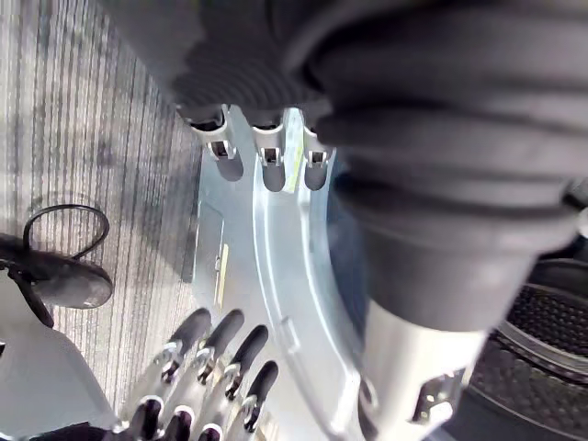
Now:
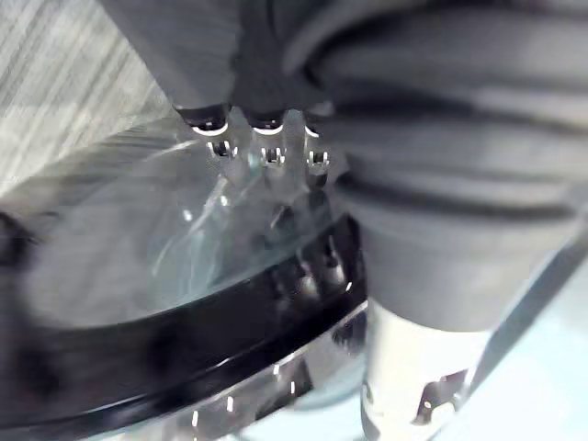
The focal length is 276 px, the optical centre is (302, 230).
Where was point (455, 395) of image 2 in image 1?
on the gripper
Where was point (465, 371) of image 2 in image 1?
on the gripper
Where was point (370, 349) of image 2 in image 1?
on the gripper
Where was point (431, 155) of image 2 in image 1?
on the gripper
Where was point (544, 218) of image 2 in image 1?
on the gripper
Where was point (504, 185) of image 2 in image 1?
on the gripper
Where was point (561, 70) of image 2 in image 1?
on the gripper
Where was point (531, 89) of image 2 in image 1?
on the gripper
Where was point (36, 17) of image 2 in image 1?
out of view
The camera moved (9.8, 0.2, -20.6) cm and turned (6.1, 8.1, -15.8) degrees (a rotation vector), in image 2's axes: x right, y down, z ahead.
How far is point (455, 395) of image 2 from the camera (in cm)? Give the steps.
In image 1: it moves with the camera, so can't triangulate
Estimated depth ~ 6.6 cm
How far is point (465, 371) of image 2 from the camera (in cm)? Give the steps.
In image 1: it moves with the camera, so can't triangulate
Estimated depth ~ 6.2 cm
